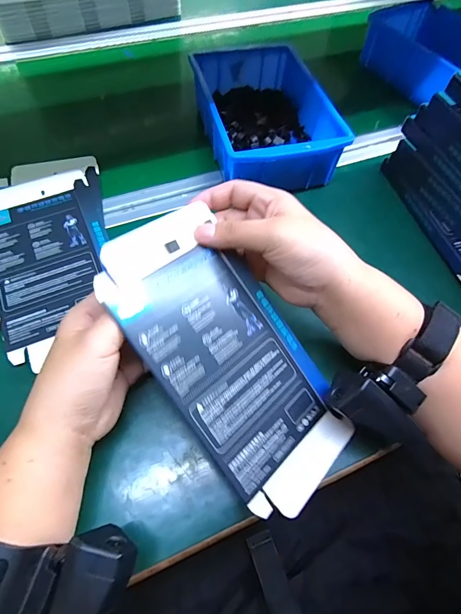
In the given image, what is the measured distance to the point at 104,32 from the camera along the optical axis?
57.0cm

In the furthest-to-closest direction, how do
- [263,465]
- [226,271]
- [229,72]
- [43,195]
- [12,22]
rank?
[12,22] > [229,72] > [43,195] > [226,271] > [263,465]

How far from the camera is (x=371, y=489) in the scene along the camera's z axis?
35.6cm

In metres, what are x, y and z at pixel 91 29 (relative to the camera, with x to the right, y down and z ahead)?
(-0.226, -0.451, 0.564)

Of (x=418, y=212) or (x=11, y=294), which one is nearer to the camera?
(x=11, y=294)

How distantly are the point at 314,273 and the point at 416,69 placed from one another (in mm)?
428

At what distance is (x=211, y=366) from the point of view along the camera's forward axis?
239 mm

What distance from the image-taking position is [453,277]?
362mm

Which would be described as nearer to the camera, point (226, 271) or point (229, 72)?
point (226, 271)

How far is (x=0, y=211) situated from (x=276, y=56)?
38.4 centimetres

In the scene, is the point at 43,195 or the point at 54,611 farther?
the point at 43,195

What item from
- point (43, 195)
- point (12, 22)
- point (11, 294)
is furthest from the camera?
point (12, 22)

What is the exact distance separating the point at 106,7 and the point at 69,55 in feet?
0.308

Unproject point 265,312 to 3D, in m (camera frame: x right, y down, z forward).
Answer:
(0.027, 0.004, 0.272)

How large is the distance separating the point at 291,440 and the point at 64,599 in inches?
6.28

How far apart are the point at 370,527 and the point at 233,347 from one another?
0.243m

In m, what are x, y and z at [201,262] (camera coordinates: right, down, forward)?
(-0.021, -0.033, 0.256)

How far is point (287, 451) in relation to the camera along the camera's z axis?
250 millimetres

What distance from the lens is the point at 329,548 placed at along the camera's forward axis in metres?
0.328

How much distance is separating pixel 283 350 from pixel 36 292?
0.229 meters

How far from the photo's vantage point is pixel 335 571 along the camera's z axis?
0.314m

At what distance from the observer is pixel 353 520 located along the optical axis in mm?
342

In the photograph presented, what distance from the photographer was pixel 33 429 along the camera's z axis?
20.0cm
